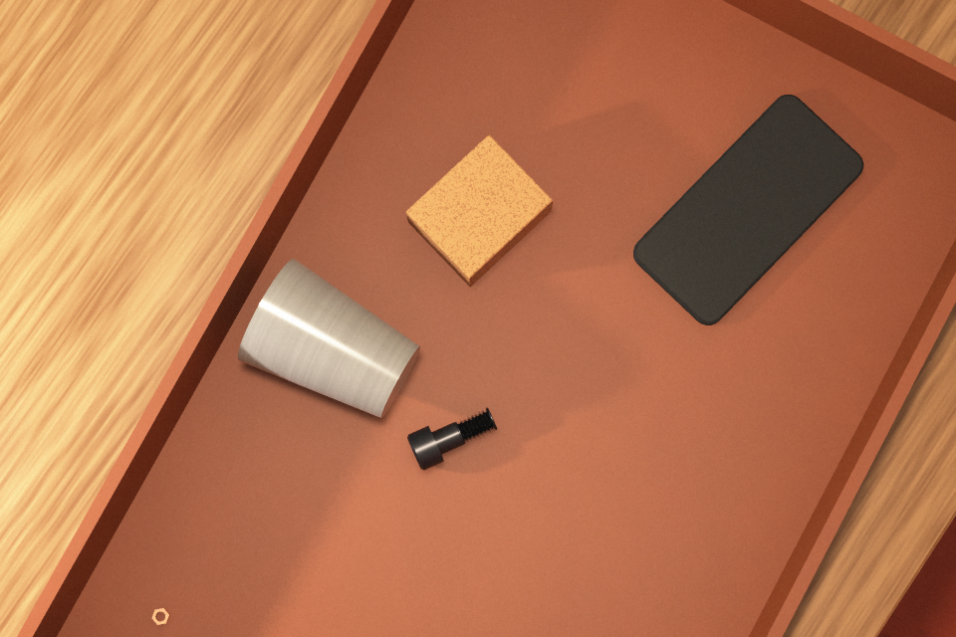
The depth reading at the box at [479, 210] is 1.2 m.
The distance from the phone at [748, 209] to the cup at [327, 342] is 0.3 m.
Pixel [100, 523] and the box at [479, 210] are 0.3 m apart.
